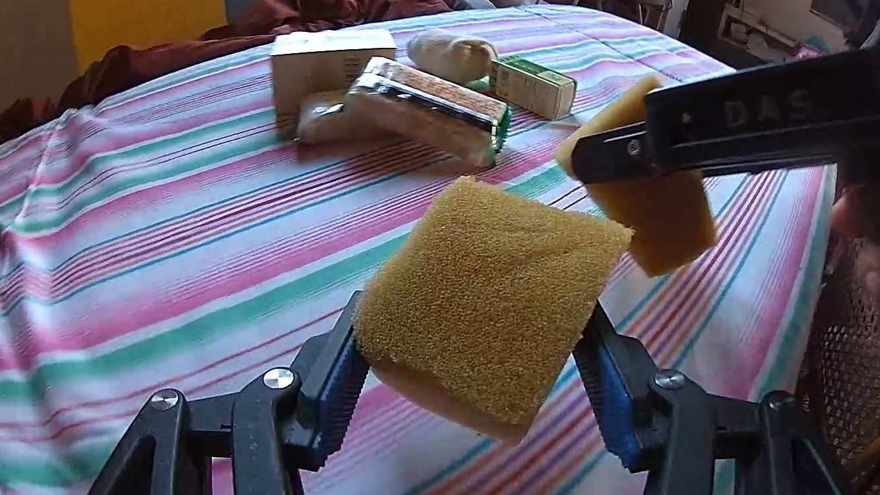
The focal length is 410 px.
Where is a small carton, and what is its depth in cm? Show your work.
Position in the image: (520, 80)
Edges: (490, 70), (572, 103)
Size in pixels = sqrt((572 - 490)^2 + (103 - 70)^2) = 88 px
Actual size ≈ 7.6 cm
Distance from the camera = focal length * actual size / size in pixels = 410 * 7.6 / 88 = 35.4 cm
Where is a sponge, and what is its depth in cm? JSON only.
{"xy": [472, 317], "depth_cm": 9.4}
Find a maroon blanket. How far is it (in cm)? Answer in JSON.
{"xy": [299, 6], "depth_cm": 57.0}
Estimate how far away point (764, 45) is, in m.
2.042
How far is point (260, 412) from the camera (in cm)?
6.0
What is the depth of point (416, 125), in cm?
25.0
